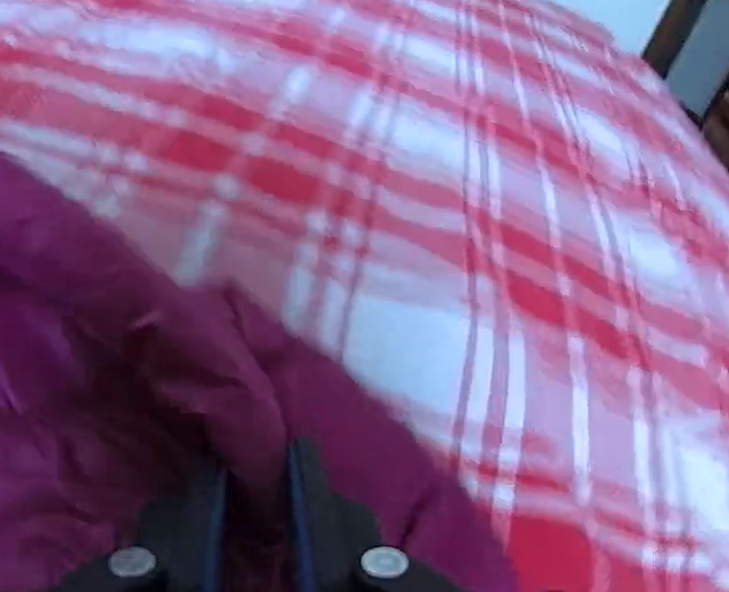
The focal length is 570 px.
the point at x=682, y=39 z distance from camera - 118.5 inches.
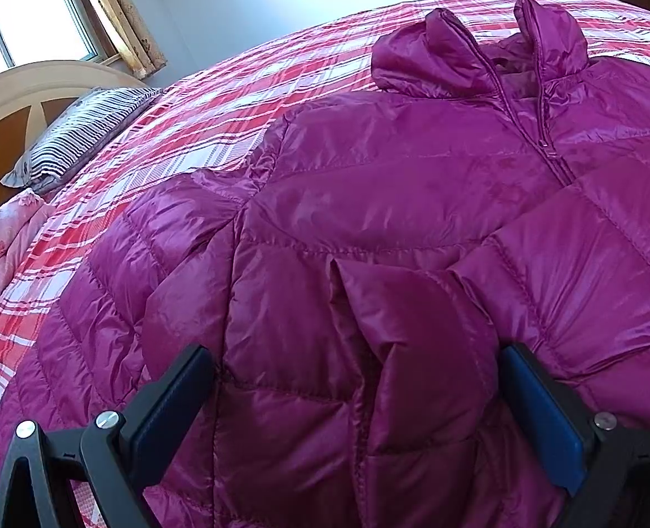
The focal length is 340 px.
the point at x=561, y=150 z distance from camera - 5.6 inches.
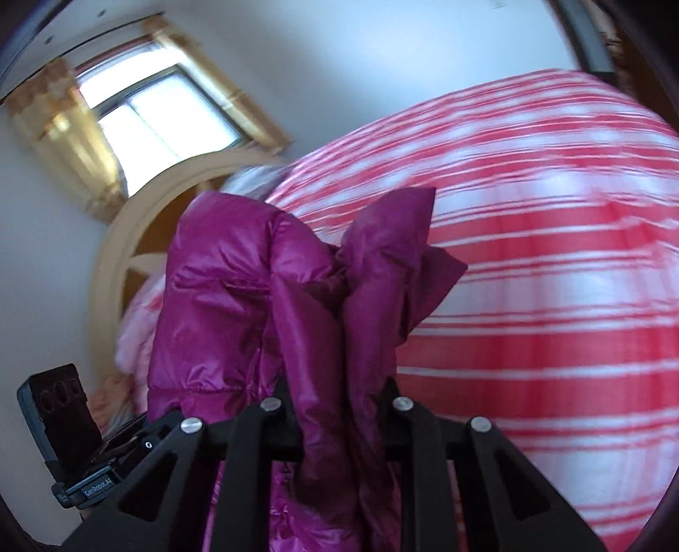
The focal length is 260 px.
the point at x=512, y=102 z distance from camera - 18.0 inches.
